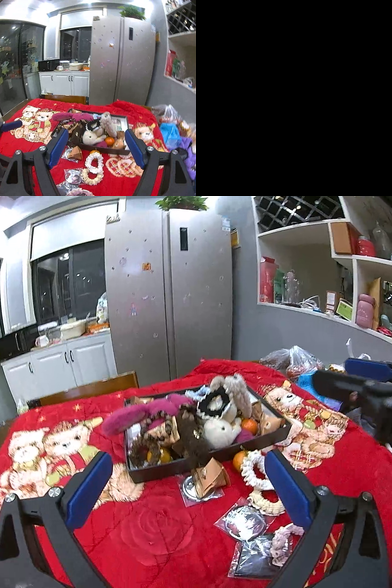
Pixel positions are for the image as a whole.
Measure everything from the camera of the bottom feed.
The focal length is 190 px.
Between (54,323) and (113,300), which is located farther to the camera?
(54,323)

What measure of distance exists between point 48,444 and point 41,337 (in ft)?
5.484

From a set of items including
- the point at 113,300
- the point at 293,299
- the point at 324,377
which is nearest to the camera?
the point at 324,377

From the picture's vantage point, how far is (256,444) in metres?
0.312

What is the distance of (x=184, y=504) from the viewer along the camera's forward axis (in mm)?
234

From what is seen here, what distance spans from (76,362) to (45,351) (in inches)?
14.13

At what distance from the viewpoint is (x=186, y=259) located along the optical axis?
1026 mm

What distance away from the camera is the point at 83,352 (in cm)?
143.7

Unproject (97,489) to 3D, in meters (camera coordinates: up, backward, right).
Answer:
(-0.053, -0.081, -0.053)

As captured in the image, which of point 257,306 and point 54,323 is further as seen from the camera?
point 54,323

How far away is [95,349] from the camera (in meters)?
1.467

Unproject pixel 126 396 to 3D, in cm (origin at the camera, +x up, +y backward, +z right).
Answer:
(-1.2, -50.0, -19.7)

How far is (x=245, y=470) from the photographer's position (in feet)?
0.829

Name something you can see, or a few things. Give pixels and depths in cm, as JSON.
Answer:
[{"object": "white plush rabbit", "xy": [219, 430], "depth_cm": 28.7}, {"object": "black scrunchie", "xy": [213, 402], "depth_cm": 33.0}, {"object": "brown paper packet", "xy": [210, 475], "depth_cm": 24.6}, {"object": "magenta fuzzy toy", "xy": [140, 411], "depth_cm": 32.7}, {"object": "dark tray", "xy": [164, 469], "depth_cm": 26.4}, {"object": "red bear-print blanket", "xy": [52, 446], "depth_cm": 31.4}]

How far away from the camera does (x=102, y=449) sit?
321mm

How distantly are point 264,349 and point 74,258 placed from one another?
2.135 meters

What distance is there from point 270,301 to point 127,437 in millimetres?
1129

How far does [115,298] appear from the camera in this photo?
3.306 ft
